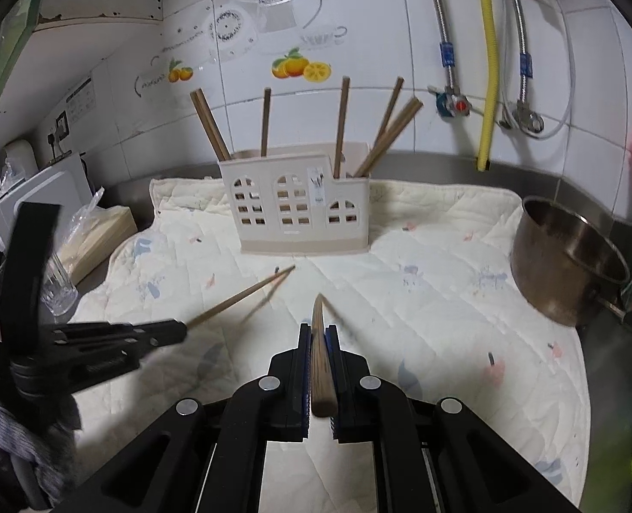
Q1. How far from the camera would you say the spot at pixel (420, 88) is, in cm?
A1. 34.0 centimetres

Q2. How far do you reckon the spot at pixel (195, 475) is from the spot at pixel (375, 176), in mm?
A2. 439 millimetres

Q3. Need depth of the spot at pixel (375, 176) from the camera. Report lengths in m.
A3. 0.419 metres

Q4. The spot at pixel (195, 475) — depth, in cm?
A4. 4.3 centimetres

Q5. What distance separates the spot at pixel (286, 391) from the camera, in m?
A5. 0.073 metres

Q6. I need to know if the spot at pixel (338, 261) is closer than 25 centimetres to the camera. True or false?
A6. false

